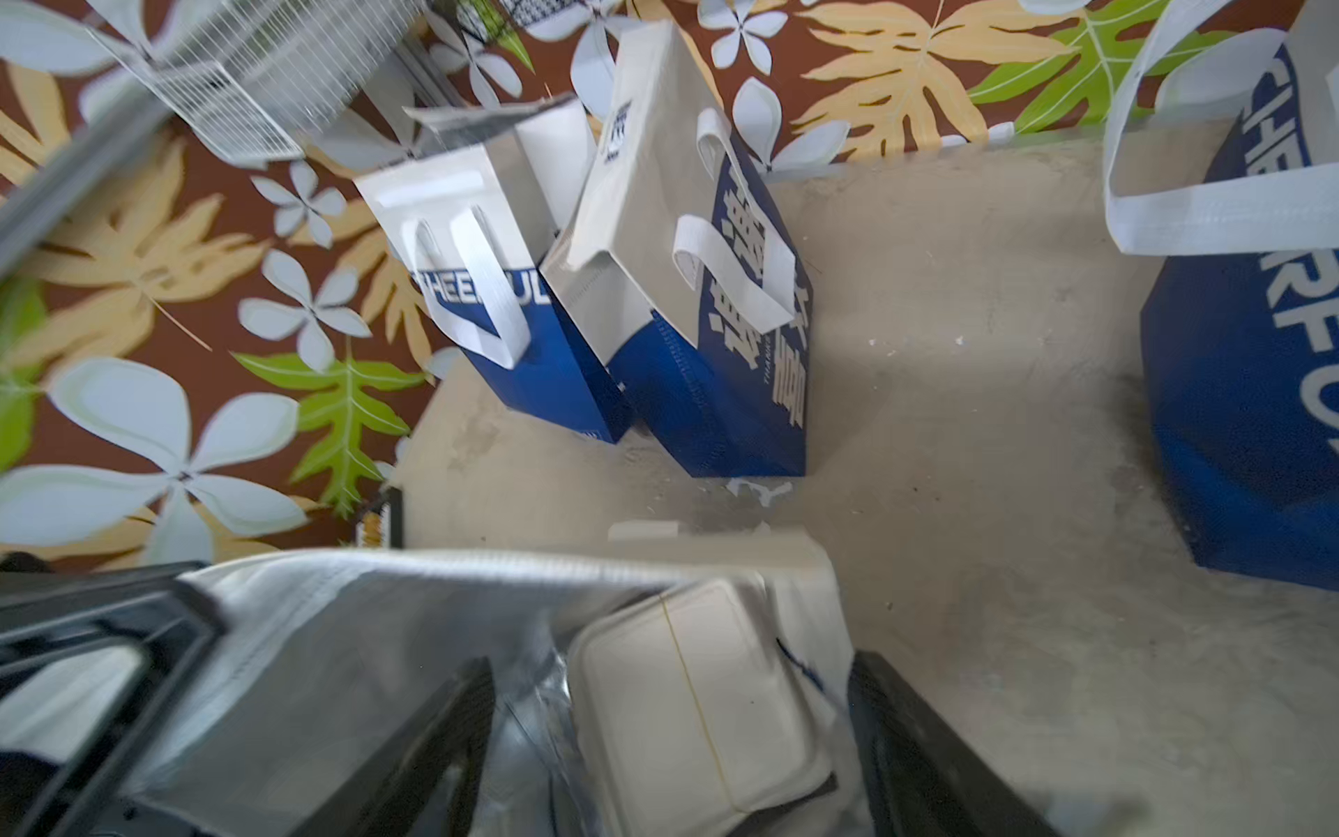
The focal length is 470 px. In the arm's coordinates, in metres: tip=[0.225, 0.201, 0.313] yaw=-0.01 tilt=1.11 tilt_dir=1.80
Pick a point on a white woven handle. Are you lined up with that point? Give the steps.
White woven handle: pixel (1155, 228)
Going straight down, the gripper lands at: (860, 736)
Error right in the image: about 0.185 m
Error up in the image: about 0.173 m
Image right, in the arm's axes = (cos(yaw), sin(yaw)) = (cos(-0.01), sin(-0.01)) = (1.000, -0.010)
Image up, in the arm's axes = (-sin(yaw), cos(yaw)) = (0.010, 1.000)
Move = error right * image right + error up * image up = 0.185 * (1.000, -0.010) + 0.173 * (0.010, 1.000) = (0.187, 0.171) m
Goal = tip + move = (0.225, 0.201) + (0.187, 0.171) = (0.412, 0.372) m
Distance to move = sqrt(0.187^2 + 0.171^2) = 0.253 m
Lined up (within 0.02 m)? 0.253 >= 0.02, so no
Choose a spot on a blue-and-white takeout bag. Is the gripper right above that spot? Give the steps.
Blue-and-white takeout bag: pixel (671, 268)
Going straight down, the gripper lands at: (860, 736)
Error right in the image: about -0.029 m
Error up in the image: about 0.202 m
Image right, in the arm's axes = (cos(yaw), sin(yaw)) = (cos(-0.01), sin(-0.01)) = (1.000, -0.010)
Image up, in the arm's axes = (-sin(yaw), cos(yaw)) = (0.010, 1.000)
Move = error right * image right + error up * image up = -0.029 * (1.000, -0.010) + 0.202 * (0.010, 1.000) = (-0.027, 0.202) m
Goal = tip + move = (0.225, 0.201) + (-0.027, 0.202) = (0.198, 0.403) m
Distance to move = sqrt((-0.027)^2 + 0.202^2) = 0.204 m
Lined up (within 0.02 m)? 0.204 >= 0.02, so no
